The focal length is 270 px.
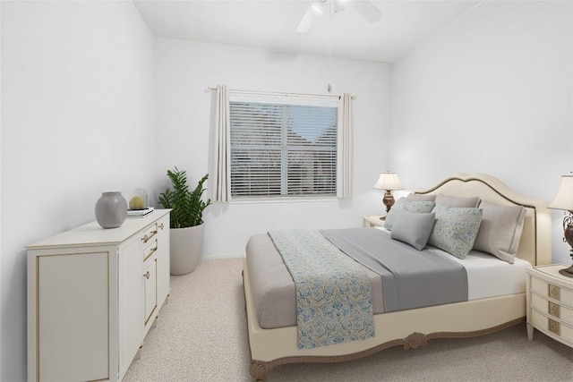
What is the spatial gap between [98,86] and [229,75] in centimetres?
196

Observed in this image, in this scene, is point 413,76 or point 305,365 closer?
point 305,365

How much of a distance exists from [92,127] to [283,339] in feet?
6.80

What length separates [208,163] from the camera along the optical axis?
384cm

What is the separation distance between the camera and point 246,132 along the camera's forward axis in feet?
13.2

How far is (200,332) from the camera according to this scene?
2.15 metres

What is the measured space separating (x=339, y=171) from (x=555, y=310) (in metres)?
2.85

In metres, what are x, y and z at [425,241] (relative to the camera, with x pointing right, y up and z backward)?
(1.20, -0.44, -2.33)

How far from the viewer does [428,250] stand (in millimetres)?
2330

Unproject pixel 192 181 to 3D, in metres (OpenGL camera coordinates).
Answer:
(-1.32, 0.14, -3.81)

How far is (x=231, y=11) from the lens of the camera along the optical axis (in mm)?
2965

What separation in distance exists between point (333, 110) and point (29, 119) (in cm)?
369

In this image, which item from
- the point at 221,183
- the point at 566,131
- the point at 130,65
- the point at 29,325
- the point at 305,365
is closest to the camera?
the point at 29,325

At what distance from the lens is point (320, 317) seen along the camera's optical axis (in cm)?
161

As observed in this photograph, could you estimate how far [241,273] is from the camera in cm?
336

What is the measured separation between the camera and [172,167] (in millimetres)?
3727

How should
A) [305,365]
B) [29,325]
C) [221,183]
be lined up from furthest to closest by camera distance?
[221,183]
[305,365]
[29,325]

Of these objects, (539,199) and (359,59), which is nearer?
(539,199)

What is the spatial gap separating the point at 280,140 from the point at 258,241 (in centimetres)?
204

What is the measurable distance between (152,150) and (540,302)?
13.6 feet

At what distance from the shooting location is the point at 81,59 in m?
1.94

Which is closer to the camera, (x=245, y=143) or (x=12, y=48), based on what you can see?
(x=12, y=48)

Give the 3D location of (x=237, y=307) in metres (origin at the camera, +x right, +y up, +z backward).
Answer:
(-0.46, -1.10, -2.55)
